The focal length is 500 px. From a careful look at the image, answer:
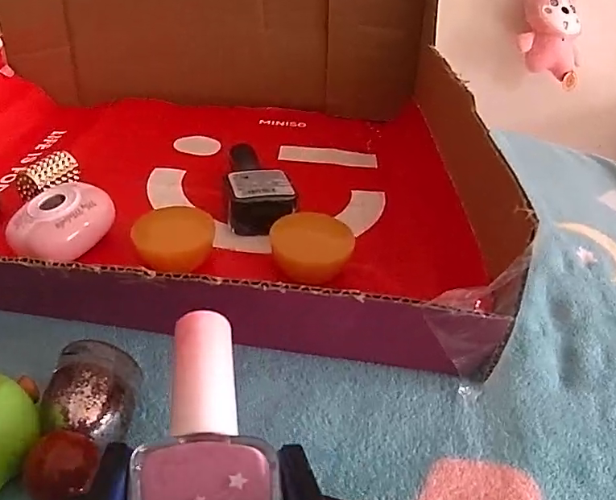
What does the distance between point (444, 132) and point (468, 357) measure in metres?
0.147

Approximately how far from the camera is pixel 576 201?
342 millimetres

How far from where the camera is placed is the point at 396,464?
0.150 metres

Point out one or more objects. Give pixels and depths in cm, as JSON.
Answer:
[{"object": "dark red ball", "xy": [63, 468], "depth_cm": 11.3}]

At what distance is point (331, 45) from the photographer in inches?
13.90

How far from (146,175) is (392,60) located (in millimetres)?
205

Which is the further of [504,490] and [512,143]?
[512,143]

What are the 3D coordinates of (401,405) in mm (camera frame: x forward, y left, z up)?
(170, -35, -54)

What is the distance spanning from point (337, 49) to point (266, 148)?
101mm

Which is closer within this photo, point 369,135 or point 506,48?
point 369,135

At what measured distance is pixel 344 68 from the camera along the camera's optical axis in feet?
1.189

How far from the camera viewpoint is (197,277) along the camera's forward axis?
15.0cm

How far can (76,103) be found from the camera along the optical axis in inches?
15.27

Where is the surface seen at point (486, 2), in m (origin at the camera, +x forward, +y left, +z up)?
(1.032, -0.453, 0.602)

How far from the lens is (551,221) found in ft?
1.005

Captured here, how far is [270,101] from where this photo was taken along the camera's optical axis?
0.384 metres

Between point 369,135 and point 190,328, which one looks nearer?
point 190,328

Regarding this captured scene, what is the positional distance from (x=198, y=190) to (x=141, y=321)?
0.368ft
